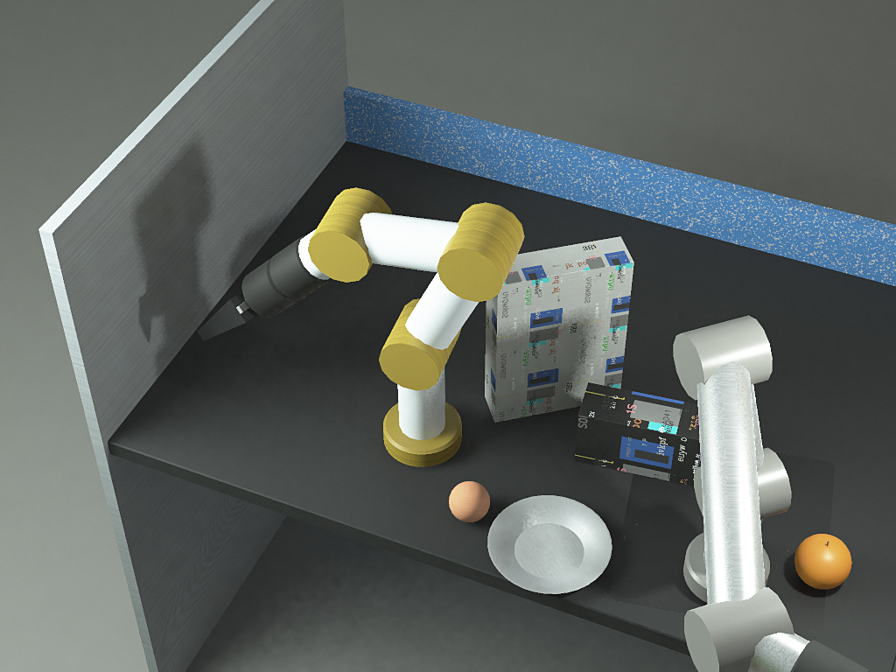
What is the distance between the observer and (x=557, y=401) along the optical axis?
2.262m

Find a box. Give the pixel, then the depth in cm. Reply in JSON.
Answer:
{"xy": [557, 328], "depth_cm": 215.6}

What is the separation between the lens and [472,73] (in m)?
4.084

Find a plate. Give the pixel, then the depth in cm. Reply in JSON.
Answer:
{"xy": [549, 544], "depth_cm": 209.3}

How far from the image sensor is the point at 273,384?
2.319 meters

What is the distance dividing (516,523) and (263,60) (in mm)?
821

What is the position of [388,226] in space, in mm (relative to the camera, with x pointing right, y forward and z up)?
(-78, 1985, 142)

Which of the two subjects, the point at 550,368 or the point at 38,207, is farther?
the point at 38,207

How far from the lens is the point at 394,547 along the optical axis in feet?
6.938

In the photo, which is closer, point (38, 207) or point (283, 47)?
point (283, 47)

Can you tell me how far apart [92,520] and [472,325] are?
1012 mm

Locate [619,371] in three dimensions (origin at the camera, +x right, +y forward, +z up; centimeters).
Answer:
(25.1, 225.1, -5.2)

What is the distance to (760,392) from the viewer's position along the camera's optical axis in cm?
230.2

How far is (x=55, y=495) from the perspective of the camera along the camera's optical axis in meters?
3.042

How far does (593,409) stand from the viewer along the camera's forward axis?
2.145 metres

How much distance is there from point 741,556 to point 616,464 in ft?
1.612

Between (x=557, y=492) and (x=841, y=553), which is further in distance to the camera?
(x=557, y=492)

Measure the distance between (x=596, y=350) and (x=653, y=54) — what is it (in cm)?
211.4

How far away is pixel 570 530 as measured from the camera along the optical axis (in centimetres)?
211.0
